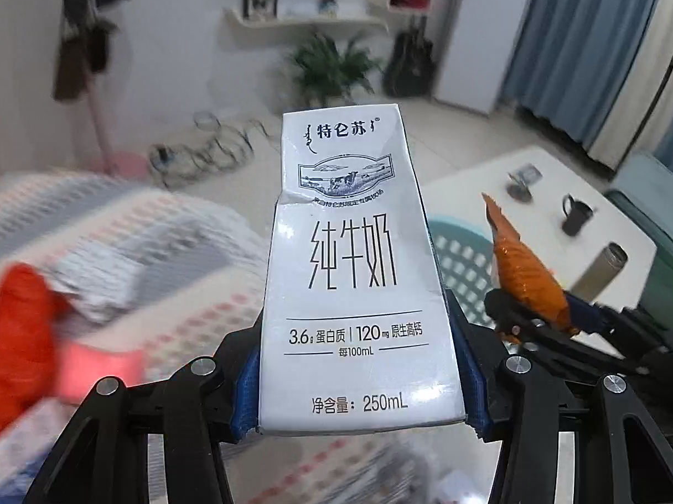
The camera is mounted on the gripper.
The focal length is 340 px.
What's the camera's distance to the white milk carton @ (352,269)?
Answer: roughly 0.102 m
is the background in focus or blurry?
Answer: The background is blurry, while the object up close is fairly sharp.
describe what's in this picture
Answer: A black gripper holds a white milk carton with Chinese text in a room with a striped cloth, a white table, a potted plant and blue-grey curtains.
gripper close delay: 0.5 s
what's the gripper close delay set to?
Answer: 0.5 s
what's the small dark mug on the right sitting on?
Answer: It's sitting on a white tabletop.
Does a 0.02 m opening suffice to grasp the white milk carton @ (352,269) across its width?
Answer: no
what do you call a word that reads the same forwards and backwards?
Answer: It's called a palindrome.
